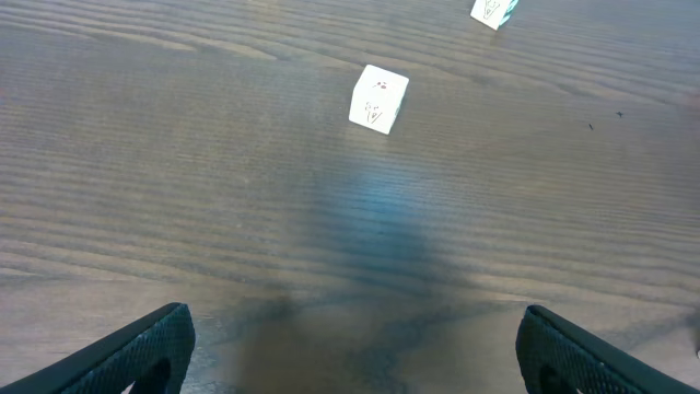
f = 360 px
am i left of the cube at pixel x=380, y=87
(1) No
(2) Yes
2
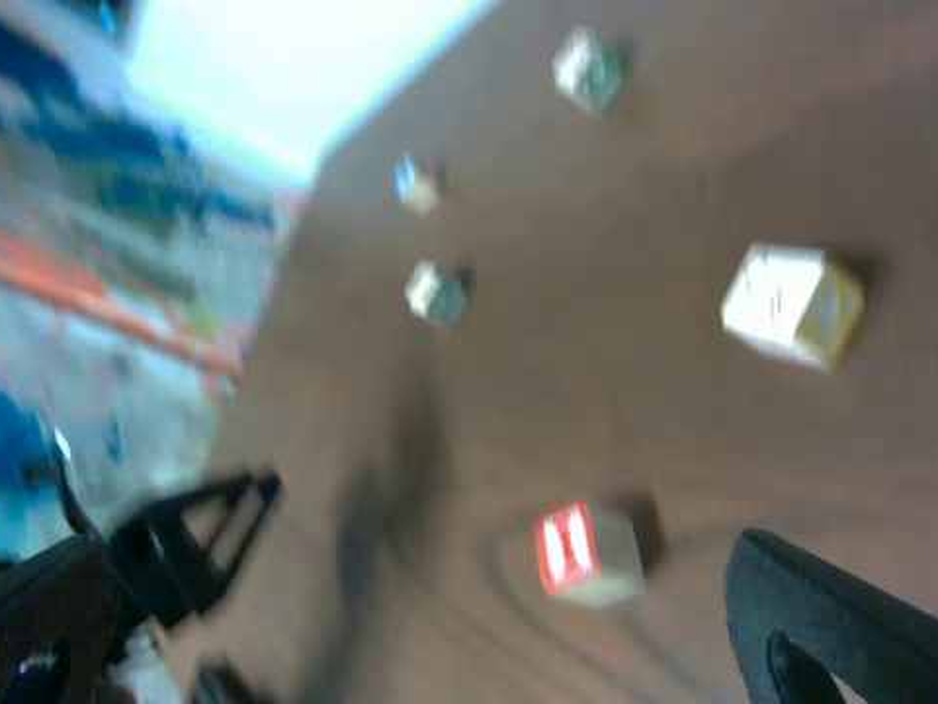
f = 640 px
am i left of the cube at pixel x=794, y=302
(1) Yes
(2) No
1
